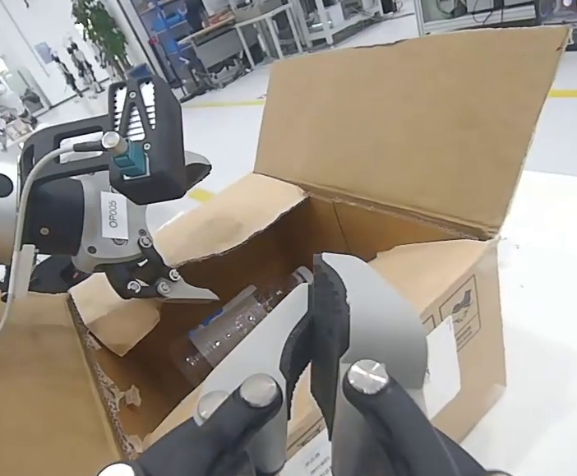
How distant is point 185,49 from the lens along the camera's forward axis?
17.603 ft

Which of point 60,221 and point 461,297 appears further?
point 60,221

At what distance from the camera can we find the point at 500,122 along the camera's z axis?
23.5cm

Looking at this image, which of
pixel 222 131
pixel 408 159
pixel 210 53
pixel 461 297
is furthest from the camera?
pixel 210 53

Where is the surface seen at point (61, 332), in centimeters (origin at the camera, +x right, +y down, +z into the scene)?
(-17.3, 7.2, 30.0)

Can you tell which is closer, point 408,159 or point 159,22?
point 408,159

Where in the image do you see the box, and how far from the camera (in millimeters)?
(129, 315), 337 millimeters

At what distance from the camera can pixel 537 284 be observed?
375 mm

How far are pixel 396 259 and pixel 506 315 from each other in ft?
0.552

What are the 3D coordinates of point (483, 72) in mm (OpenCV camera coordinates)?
(121, -103, 248)

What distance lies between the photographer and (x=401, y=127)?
0.299 metres

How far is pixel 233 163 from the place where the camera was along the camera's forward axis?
2.860 metres

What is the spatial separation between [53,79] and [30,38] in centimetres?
58.3

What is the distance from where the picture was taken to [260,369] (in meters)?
0.093

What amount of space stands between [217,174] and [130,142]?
2.619 m

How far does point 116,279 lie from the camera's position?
11.96 inches

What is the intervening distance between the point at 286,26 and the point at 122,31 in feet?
7.864

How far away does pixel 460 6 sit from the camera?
125.31 inches
